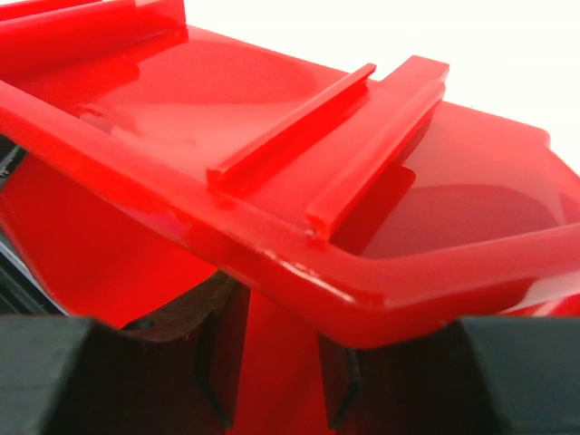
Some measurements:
Operator: Straight-line distance, pixel (157,56) to pixel (267,192)? I need it in centimeters.
Robot: roughly 7.6 centimeters
Operator: In terms of distance to the camera, which is greater: pixel (267,192) or pixel (233,289)?
Robot: I think pixel (233,289).
Operator: What's the camera's distance to pixel (54,220)? I need it in centimeters.
Robot: Looks like 14.5 centimeters.
